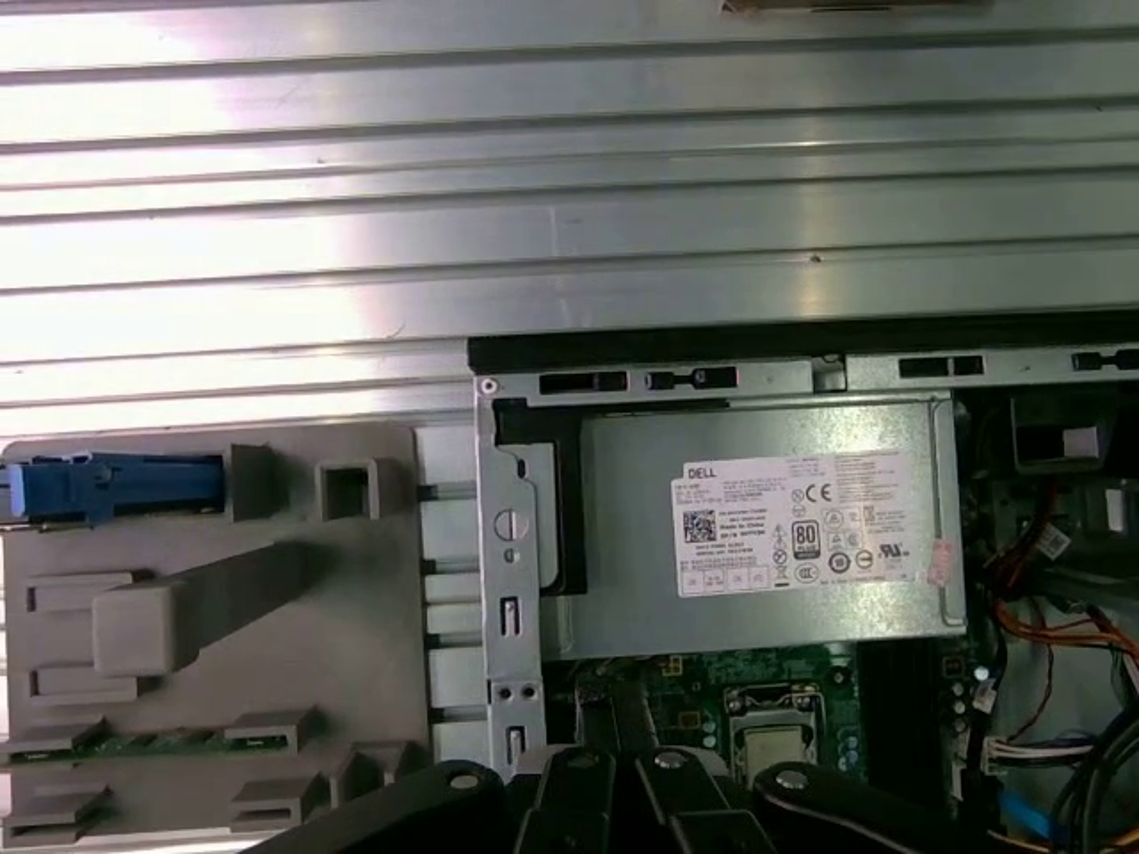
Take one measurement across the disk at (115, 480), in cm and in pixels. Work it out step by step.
Actual size: about 2.3 cm
Endpoints: (115, 454), (115, 516)
Size in the image = 516 - 454 = 62 px
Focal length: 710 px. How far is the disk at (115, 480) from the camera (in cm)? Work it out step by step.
Depth = focal length * actual size / size in the image = 710 * 2.3 / 62 = 26.3 cm
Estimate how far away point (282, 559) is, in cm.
34.9
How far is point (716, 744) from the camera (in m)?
0.356
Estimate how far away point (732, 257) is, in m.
0.388
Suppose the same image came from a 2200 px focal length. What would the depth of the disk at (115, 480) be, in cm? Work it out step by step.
Depth = focal length * actual size / size in the image = 2200 * 2.3 / 62 = 81.6 cm
